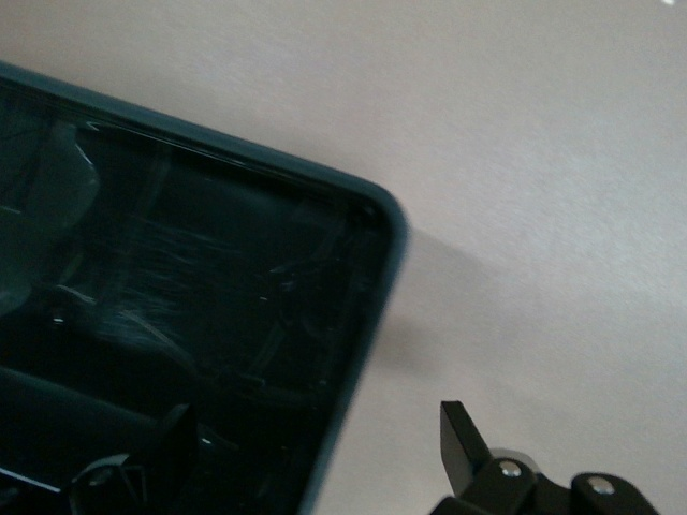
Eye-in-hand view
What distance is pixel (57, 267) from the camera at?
roughly 205mm
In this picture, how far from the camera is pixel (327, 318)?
roughly 205mm
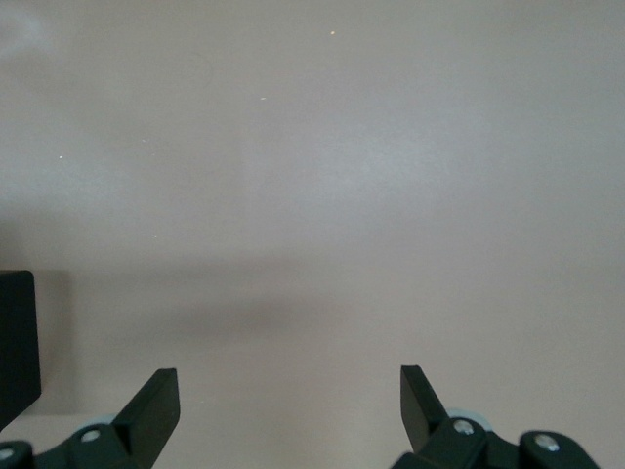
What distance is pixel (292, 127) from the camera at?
roughly 600mm
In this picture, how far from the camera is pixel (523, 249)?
roughly 606mm
